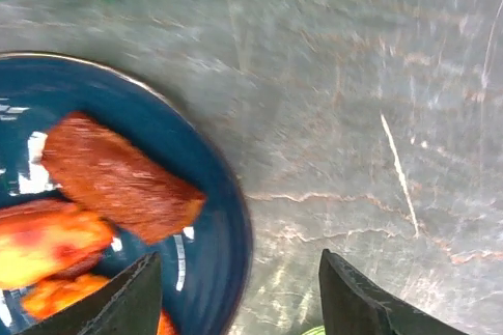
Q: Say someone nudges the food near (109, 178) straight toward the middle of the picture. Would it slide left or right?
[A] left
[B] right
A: B
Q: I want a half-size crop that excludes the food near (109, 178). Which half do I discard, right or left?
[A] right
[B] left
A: B
